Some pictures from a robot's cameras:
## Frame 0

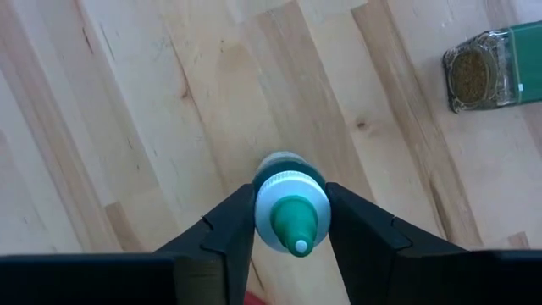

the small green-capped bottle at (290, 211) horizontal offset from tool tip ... left by 0.3 cm
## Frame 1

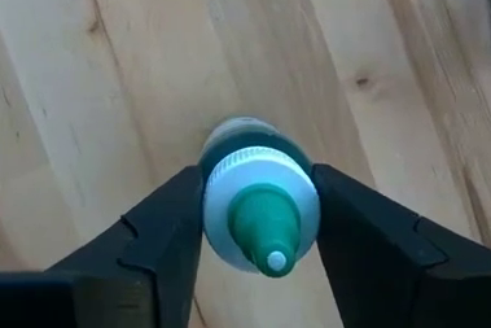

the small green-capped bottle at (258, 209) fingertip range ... 2.2 cm
